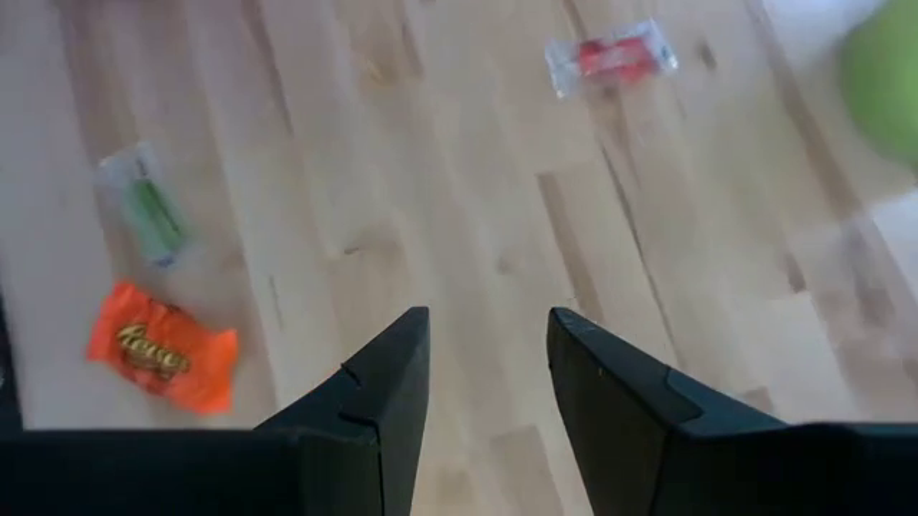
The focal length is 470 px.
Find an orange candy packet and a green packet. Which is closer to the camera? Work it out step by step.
Orange candy packet: at (174, 357), depth ≈ 24.3 cm
Green packet: at (129, 169), depth ≈ 27.6 cm
Depths: 24.3 < 27.6
Closer: orange candy packet
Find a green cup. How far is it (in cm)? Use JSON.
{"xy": [881, 45], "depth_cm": 25.6}
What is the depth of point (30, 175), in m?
0.276
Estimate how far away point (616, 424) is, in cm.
7.2
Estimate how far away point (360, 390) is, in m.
0.068
